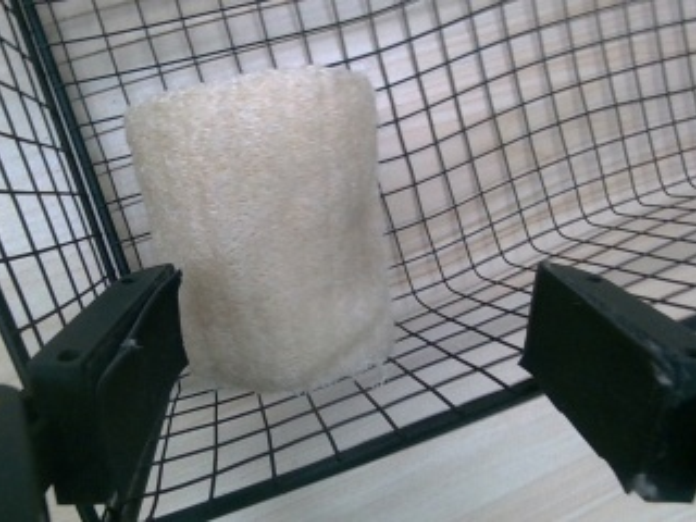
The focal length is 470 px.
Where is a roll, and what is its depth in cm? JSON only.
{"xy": [268, 222], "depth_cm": 10.3}
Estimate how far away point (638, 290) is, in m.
0.203
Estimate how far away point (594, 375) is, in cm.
7.6
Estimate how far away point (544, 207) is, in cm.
18.9
